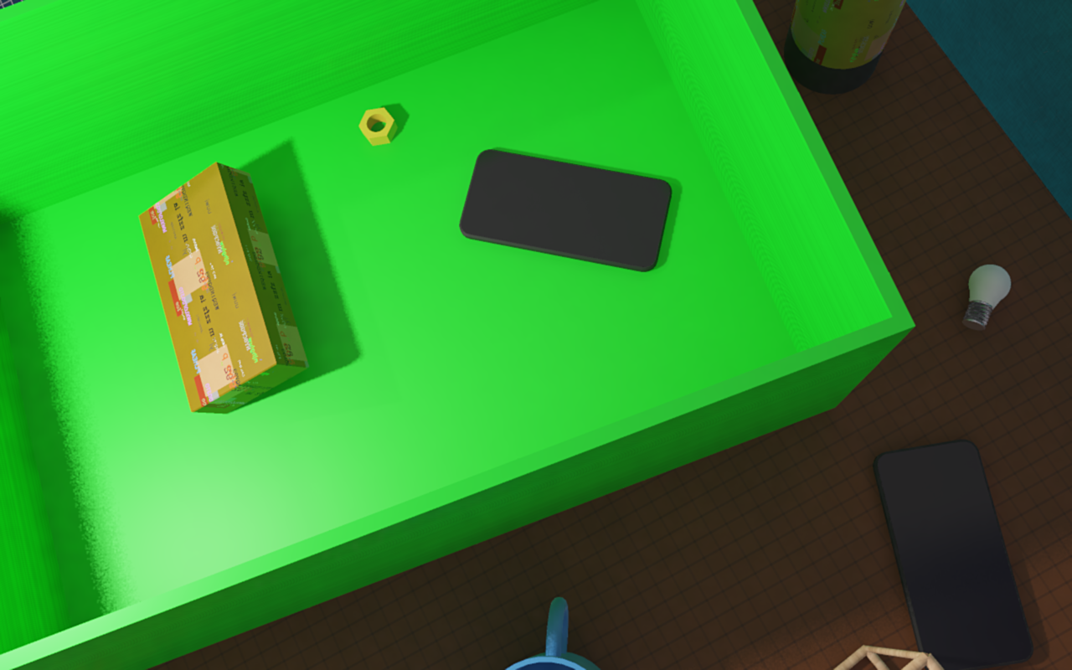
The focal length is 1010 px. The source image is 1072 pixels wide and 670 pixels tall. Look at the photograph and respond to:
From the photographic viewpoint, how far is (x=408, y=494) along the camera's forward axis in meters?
0.758

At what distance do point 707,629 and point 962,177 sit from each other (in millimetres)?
401

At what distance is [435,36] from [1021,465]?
1.824ft

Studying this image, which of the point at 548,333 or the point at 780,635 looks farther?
the point at 548,333

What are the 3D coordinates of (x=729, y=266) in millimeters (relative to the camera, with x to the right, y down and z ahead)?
(151, -53, 784)

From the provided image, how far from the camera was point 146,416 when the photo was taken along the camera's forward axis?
793mm

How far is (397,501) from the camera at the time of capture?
2.486 ft

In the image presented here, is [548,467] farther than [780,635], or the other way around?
[780,635]

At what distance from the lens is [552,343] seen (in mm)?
780

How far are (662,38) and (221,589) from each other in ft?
1.756

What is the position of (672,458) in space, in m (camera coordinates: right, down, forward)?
(0.094, 0.085, 0.692)

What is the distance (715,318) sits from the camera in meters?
0.774

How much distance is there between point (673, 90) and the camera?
828mm

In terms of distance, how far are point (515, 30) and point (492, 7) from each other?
0.044m

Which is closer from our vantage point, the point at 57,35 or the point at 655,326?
the point at 57,35

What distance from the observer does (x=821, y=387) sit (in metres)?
0.627

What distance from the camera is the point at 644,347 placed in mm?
773
